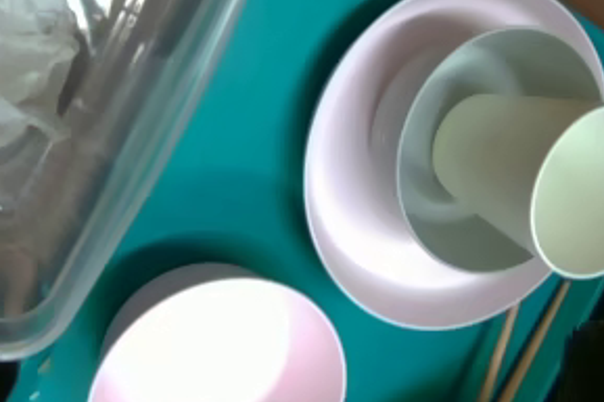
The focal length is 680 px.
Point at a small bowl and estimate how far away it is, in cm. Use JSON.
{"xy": [218, 390], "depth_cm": 34.0}
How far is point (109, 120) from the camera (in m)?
0.301
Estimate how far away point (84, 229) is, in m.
0.219
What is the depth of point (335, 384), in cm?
31.9
